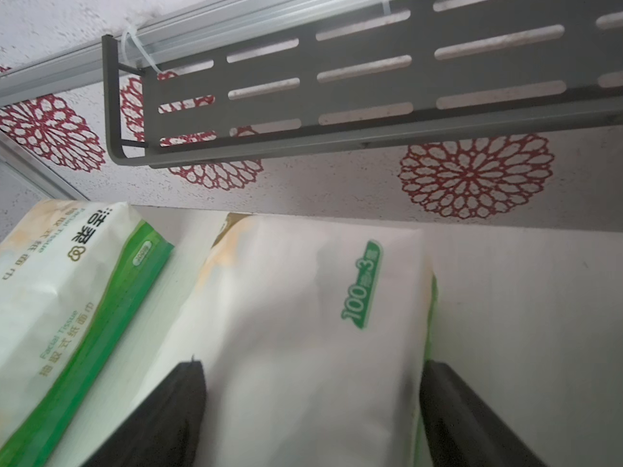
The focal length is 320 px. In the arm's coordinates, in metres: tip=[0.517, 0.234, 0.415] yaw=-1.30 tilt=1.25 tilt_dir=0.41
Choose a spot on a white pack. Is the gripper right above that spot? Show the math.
White pack: at (5, 341)
Where the gripper would land: (356, 420)
Error right in the image ~ -0.146 m
Error up in the image ~ 0.026 m
Image right, in the arm's axes = (cos(yaw), sin(yaw)) = (cos(-1.30), sin(-1.30)) = (0.267, -0.964)
Image up, in the arm's axes = (-sin(yaw), cos(yaw)) = (0.964, 0.267)
Move = error right * image right + error up * image up = -0.146 * (0.267, -0.964) + 0.026 * (0.964, 0.267) = (-0.014, 0.148) m
Target = tip + move = (0.517, 0.234) + (-0.014, 0.148) = (0.503, 0.382) m
Distance to move = sqrt((-0.014)**2 + 0.148**2) = 0.149 m
Lined up (within 0.02 m)? 0.149 >= 0.02, so no
